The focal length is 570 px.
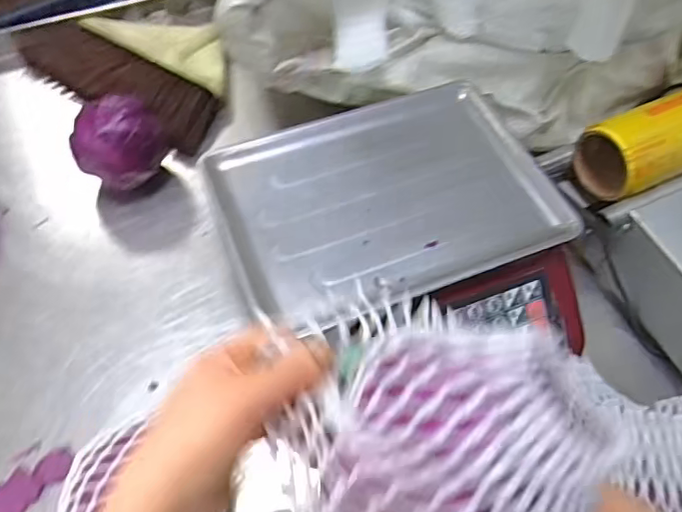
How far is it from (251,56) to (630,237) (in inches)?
18.29

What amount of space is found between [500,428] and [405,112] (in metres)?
0.480

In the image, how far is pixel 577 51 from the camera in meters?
0.728

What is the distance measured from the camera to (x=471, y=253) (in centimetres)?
54.1

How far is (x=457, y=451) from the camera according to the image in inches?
8.69

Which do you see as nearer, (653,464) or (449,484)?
(449,484)

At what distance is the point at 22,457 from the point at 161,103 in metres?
0.457

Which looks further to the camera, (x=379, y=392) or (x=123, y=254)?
(x=123, y=254)

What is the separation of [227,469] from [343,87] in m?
0.581

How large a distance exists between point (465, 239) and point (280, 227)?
184mm

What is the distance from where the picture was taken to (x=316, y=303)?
0.525 metres

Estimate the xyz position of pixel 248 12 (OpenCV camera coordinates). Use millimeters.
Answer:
(-103, -269, 628)

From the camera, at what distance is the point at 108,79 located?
0.796 meters

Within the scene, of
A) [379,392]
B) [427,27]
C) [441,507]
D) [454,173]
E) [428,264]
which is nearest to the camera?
[441,507]

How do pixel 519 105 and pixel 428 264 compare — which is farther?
pixel 519 105

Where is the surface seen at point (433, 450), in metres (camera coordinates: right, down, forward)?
(0.036, 0.076, 0.223)

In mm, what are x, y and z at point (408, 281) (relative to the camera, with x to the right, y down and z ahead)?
(63, 24, 529)

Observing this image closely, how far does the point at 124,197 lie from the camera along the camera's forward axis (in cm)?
71.4

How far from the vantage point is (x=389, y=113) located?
0.645m

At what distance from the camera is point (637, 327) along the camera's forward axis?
2.068 feet

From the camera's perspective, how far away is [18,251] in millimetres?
677

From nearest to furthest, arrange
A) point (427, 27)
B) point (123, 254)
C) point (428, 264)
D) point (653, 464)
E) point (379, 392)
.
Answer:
point (379, 392) → point (653, 464) → point (428, 264) → point (123, 254) → point (427, 27)

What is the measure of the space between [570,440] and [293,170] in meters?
0.442
